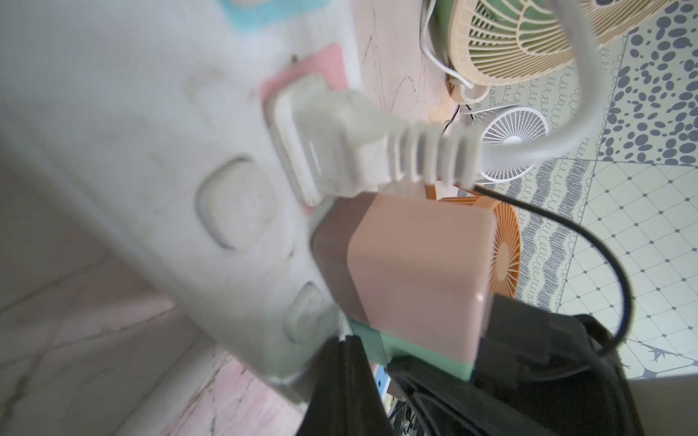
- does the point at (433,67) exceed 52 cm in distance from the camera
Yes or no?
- no
